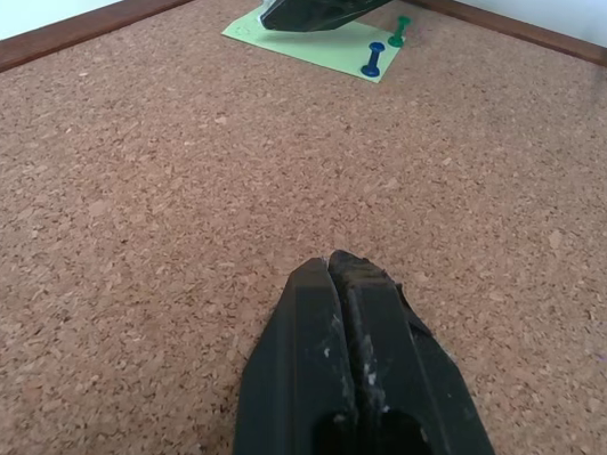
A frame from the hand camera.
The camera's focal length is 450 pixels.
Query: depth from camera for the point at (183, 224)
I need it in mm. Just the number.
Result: 118
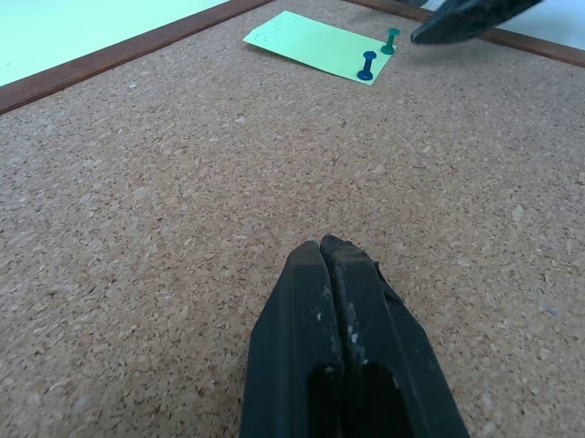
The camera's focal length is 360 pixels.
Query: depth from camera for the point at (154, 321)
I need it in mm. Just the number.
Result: 93
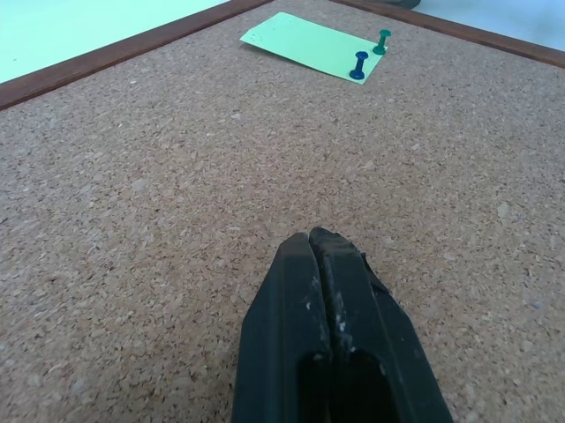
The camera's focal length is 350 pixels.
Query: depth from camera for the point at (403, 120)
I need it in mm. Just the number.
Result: 154
